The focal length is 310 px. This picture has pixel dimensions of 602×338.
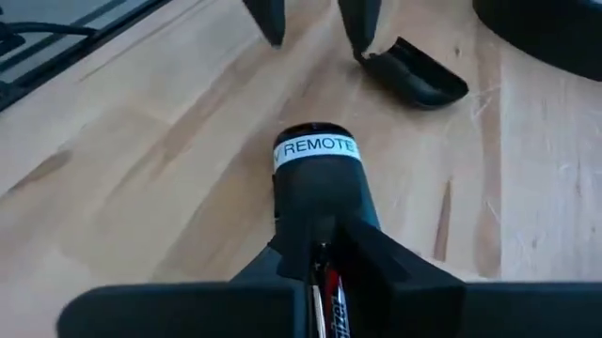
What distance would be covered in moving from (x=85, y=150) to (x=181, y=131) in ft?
0.157

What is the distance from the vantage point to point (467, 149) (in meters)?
0.167

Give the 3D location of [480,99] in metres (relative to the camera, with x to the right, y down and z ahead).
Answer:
(0.115, -0.045, 0.194)

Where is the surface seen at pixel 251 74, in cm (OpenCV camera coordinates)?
(-3.2, -6.2, 20.0)

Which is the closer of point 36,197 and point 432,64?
point 36,197

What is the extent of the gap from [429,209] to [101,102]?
0.190 m

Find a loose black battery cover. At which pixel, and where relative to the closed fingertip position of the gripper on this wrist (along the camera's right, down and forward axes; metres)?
(413, 72), offset (0.059, -0.078, 0.080)

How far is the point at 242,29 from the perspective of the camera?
0.767 feet

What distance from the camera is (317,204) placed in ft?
0.385

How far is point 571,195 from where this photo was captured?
15.1 centimetres

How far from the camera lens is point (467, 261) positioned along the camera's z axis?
12.8cm

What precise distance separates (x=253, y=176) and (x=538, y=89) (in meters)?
0.198

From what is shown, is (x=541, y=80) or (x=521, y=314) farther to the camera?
(x=541, y=80)

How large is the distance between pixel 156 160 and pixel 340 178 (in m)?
0.094

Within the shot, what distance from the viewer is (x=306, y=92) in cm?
19.2

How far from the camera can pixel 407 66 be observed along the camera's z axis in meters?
0.194

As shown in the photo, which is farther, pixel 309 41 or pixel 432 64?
pixel 309 41

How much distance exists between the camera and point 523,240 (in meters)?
0.135
